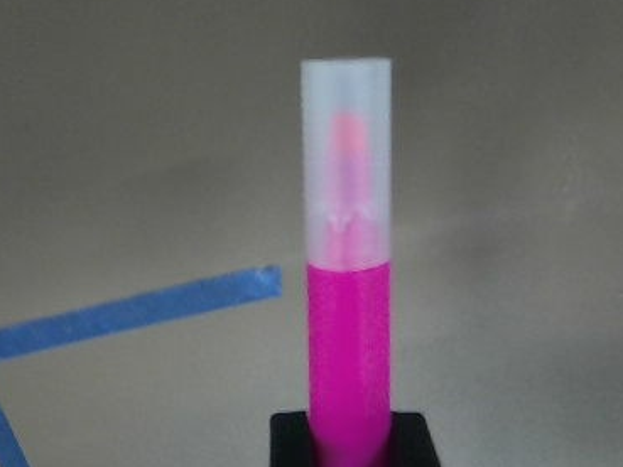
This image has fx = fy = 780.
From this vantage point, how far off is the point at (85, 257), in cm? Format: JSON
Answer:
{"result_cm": 22}
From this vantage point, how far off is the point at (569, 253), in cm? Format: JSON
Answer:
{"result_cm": 20}
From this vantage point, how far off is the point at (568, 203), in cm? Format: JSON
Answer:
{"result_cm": 19}
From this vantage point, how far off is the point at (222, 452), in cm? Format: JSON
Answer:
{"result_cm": 23}
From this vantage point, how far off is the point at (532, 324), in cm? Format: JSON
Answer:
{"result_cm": 20}
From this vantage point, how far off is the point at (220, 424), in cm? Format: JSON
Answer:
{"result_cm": 23}
